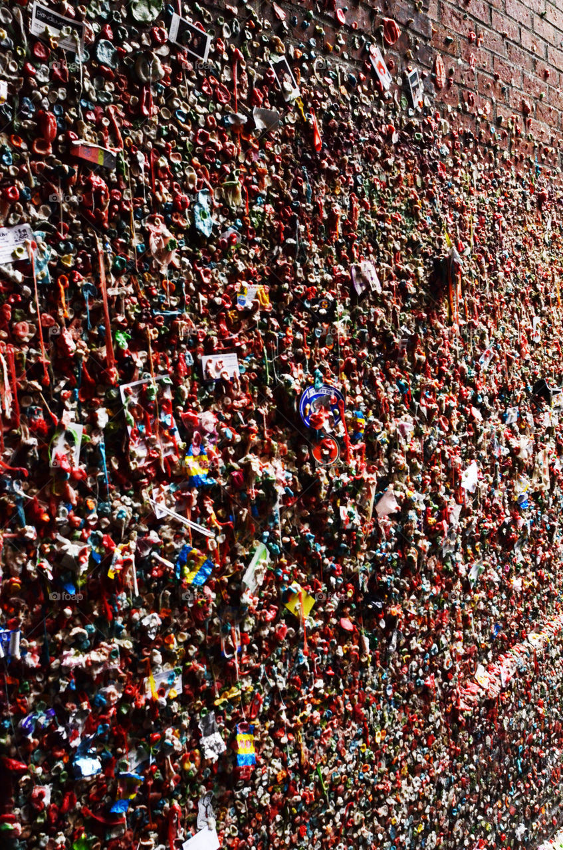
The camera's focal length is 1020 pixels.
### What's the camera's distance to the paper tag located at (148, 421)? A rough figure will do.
2.1 metres

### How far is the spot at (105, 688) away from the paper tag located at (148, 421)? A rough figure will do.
0.5 metres

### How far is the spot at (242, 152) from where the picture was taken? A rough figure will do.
2.3 metres

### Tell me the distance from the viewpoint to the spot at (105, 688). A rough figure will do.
2.0 metres

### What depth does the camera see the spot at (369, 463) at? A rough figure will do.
2.6 metres

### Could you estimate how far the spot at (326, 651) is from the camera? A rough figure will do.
2.5 metres

